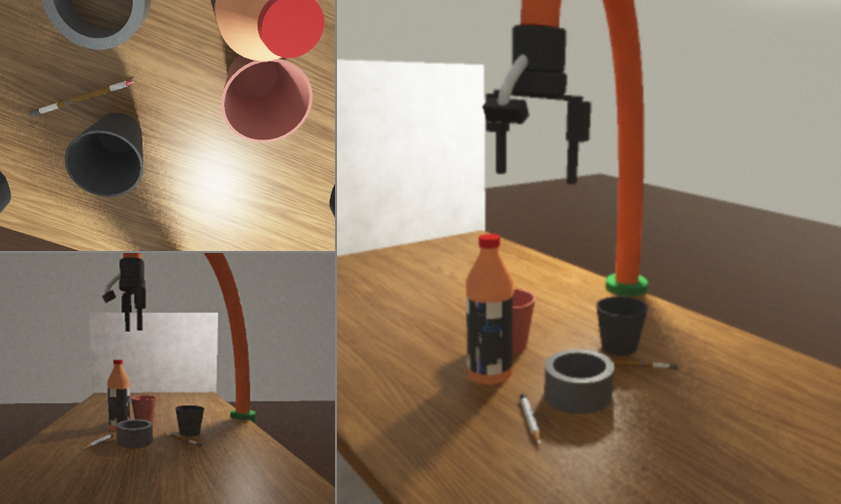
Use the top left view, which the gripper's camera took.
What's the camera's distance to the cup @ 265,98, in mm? It's about 386 mm away.
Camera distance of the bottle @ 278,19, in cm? The bottle @ 278,19 sits about 15.5 cm away.
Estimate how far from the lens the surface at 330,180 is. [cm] Roughly 44.2 cm.
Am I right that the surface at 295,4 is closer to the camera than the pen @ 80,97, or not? yes
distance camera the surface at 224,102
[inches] 12.5 in or so.
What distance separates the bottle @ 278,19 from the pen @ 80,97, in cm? Estimated: 30.2 cm.
